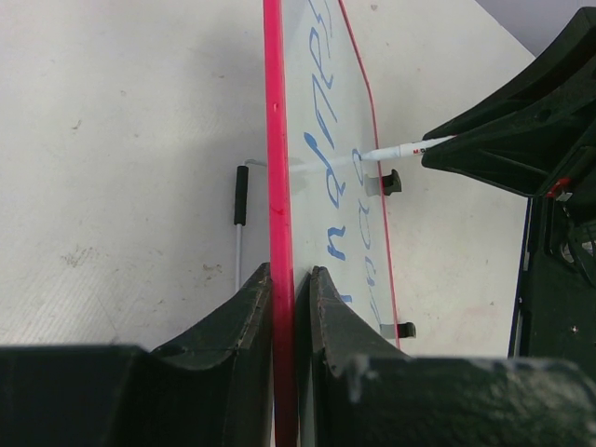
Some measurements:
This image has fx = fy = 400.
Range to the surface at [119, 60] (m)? About 0.342 meters from the camera.
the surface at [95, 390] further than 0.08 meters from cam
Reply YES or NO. NO
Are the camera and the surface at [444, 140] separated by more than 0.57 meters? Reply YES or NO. NO
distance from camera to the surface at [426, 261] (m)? Its depth is about 0.434 meters.
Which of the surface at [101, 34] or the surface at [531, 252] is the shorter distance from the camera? The surface at [101, 34] is nearer.
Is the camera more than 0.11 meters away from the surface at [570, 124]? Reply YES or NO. YES
